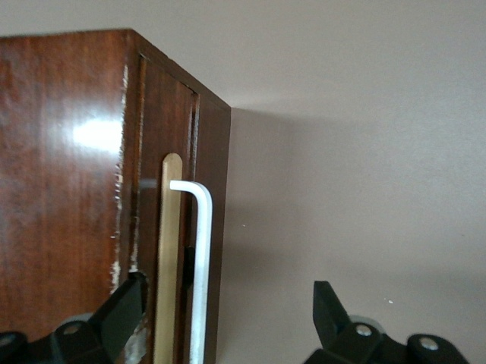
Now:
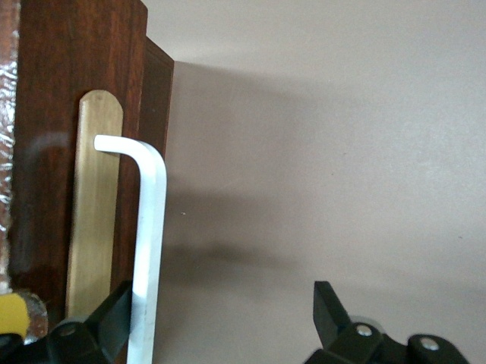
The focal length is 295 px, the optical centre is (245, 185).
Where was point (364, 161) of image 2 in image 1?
[385, 180]
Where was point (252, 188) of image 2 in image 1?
[298, 203]
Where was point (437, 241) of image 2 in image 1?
[444, 239]
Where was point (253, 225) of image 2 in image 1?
[300, 232]
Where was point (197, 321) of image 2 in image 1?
[258, 309]
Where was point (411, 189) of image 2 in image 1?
[422, 200]
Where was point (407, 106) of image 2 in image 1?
[415, 137]
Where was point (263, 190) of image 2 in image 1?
[307, 205]
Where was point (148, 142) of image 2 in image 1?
[219, 173]
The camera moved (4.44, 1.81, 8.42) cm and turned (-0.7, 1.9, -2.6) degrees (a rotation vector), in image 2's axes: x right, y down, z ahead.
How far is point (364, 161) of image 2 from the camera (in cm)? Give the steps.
Same point in image 1: (385, 180)
Lens distortion: small
With the camera's turn undone = (385, 180) rotated by (0.7, -1.9, 2.6) degrees = (373, 183)
Disparity in y = 183 - 161 = 22 px
Pixels from centre = 183 - 185 = -2 px
Depth = (focal length * move down - pixels from centre * move ahead) / disparity = (295 * 1.81 - (-2) * 8.42) / 22 = (533.95 - (-16.84)) / 22 = 550.79 / 22 = 25.0 cm
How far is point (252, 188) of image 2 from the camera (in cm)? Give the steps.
Same point in image 1: (298, 203)
Lens distortion: small
With the camera's turn undone = (298, 203) rotated by (0.7, -1.9, 2.6) degrees = (287, 201)
Disparity in x = 287 - 252 = 35 px
Pixels from centre = 287 - 245 = 42 px
Depth = (focal length * move right - pixels from centre * move ahead) / disparity = (295 * 4.44 - 42 * 8.42) / 35 = (1309.8 - 353.64) / 35 = 956.16 / 35 = 27.3 cm
